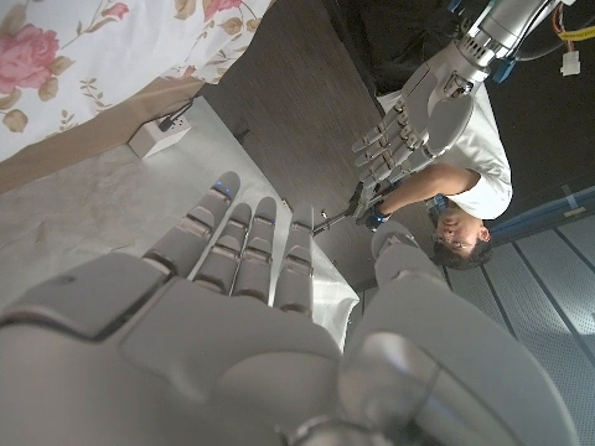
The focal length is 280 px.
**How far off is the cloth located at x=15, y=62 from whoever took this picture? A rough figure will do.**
Approx. 17 cm.

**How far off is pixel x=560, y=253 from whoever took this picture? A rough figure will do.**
Approx. 170 cm.

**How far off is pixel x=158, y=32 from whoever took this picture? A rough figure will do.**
Approx. 25 cm.

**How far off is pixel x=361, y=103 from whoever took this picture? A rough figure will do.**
Approx. 168 cm.

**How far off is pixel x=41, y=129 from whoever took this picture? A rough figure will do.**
Approx. 23 cm.

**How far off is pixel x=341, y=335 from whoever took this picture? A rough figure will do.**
Approx. 90 cm.

